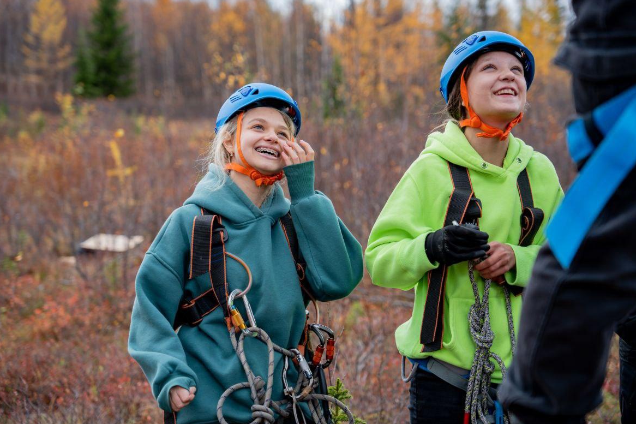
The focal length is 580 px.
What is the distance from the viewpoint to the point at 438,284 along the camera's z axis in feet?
7.44

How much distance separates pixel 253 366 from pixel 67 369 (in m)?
3.12

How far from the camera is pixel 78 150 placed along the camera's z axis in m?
10.9

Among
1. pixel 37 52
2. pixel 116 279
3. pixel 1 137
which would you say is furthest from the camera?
pixel 37 52

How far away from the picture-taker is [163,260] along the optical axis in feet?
7.33

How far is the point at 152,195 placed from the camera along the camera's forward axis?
8618mm

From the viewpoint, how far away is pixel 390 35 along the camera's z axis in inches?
1203

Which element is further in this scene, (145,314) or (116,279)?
(116,279)

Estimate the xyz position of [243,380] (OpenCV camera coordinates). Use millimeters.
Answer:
(-285, 645, 2222)

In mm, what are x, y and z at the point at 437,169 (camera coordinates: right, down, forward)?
(486, -174, 2369)

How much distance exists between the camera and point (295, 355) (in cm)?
230

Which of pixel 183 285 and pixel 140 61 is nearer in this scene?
pixel 183 285

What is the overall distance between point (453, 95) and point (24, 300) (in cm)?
561

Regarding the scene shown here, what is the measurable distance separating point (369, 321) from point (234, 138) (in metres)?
2.87

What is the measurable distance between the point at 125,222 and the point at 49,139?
756 cm

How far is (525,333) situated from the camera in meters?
1.33

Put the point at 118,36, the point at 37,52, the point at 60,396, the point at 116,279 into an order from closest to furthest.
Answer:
the point at 60,396, the point at 116,279, the point at 118,36, the point at 37,52

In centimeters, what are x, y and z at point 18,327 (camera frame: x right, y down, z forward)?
(-300, 116, 577)

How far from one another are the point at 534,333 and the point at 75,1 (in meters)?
66.0

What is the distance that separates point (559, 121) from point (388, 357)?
883cm

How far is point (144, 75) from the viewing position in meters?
50.5

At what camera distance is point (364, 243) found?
6.64m

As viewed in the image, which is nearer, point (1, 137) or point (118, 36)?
point (1, 137)
